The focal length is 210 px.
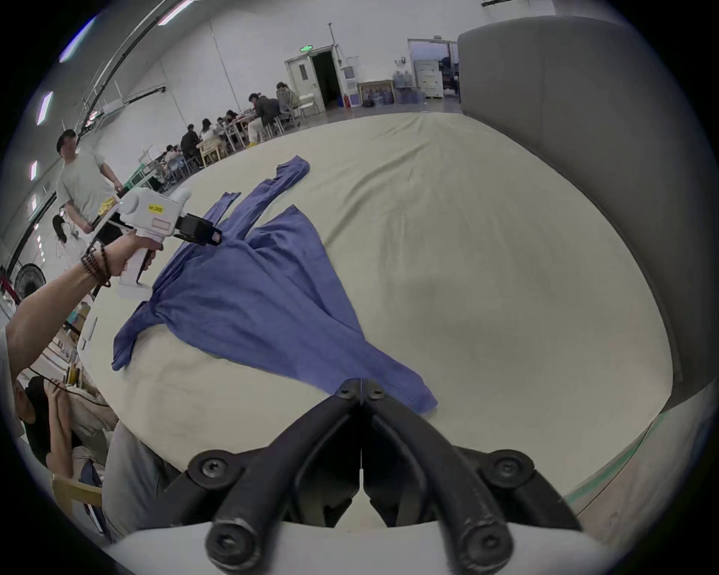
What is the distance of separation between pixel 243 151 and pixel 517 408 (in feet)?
5.409

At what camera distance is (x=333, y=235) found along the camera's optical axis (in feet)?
1.066

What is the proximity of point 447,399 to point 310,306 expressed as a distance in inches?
7.19

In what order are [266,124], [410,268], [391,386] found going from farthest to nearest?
[266,124], [410,268], [391,386]

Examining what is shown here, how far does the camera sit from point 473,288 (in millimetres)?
226

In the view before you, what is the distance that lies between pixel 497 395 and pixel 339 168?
557 mm

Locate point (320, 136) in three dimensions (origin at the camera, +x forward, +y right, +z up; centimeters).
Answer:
(79.3, -17.3, 67.8)

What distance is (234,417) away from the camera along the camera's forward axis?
18.8 centimetres

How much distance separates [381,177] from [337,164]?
169mm

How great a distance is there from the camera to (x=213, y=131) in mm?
3328

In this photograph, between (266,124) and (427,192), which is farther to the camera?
(266,124)

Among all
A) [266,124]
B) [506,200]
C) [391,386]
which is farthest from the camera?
[266,124]

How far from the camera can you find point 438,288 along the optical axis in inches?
9.25

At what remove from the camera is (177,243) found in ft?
1.531

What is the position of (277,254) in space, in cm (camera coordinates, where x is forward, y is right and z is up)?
(32.0, -13.0, 5.3)

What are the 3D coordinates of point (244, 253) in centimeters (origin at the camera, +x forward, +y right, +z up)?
(33.3, -19.9, 5.9)

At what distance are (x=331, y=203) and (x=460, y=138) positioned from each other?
537 millimetres

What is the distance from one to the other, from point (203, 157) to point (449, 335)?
616.9 cm

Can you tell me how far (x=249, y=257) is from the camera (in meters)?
0.325

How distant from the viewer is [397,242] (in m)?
0.291

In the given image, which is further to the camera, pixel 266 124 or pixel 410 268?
pixel 266 124

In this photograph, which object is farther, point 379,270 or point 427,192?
point 427,192

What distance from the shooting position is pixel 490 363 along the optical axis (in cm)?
17.4
